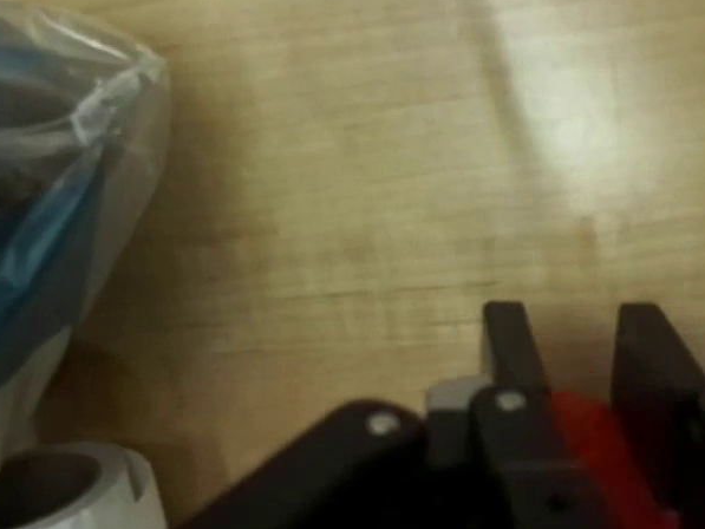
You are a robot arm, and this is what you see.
Q1. Determine whether point (428, 288) is positioned farther from the camera than point (613, 413). Reply YES or NO.
A1. YES

Q2. From the camera, how far is point (204, 182)?
A2. about 21.1 cm

Q3. Distance of point (202, 129) from the lens?
A3. about 20.7 cm

Q4. Compute the norm of the vector from point (428, 288) to point (204, 182).
A4. about 6.0 cm

Q5. How far do you reckon point (432, 299) is from point (23, 403)?
A5. about 9.1 cm

Q6. What's the camera depth reading for point (432, 299)?
A6. about 19.6 cm

Q7. Find the depth of point (23, 403).
A7. about 19.0 cm

Q8. From the camera, how far is point (496, 95)?
A8. about 17.9 cm

